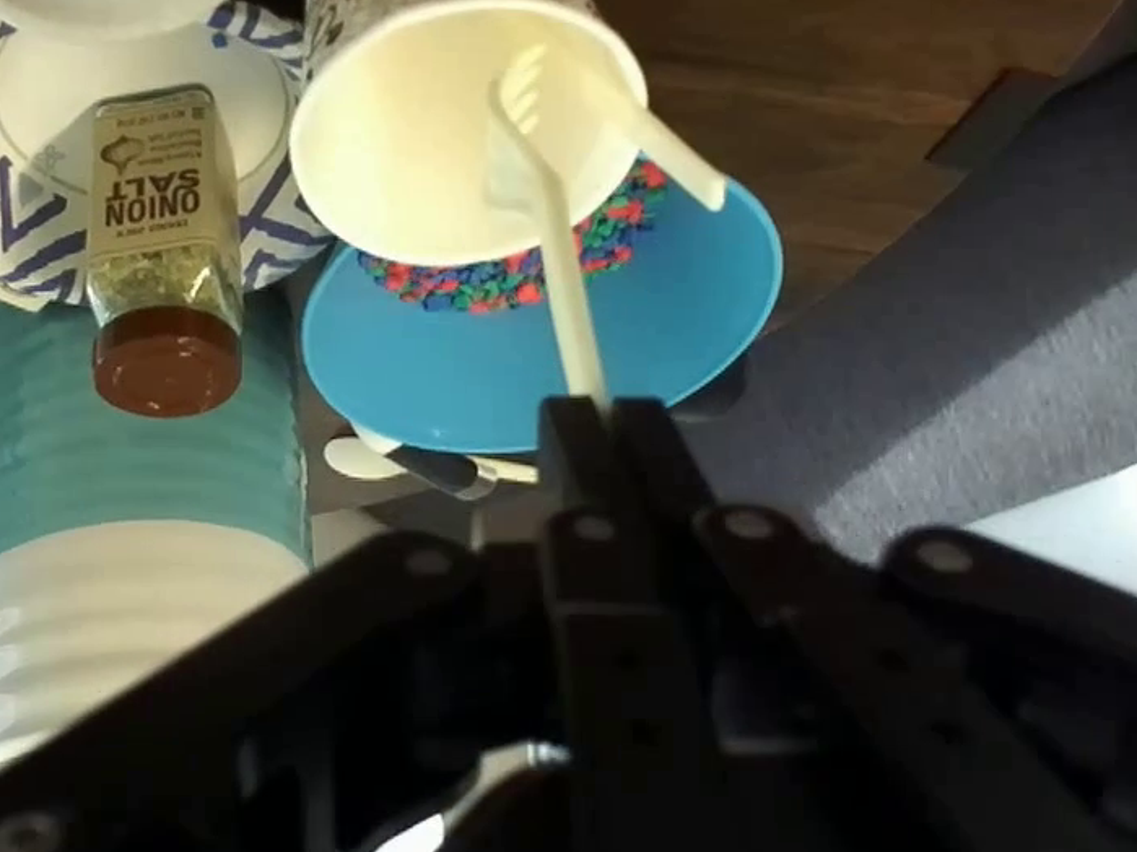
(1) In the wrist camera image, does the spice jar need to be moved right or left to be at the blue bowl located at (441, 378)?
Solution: right
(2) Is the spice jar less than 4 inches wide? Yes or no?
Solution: yes
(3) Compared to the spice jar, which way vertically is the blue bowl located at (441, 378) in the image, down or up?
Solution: down
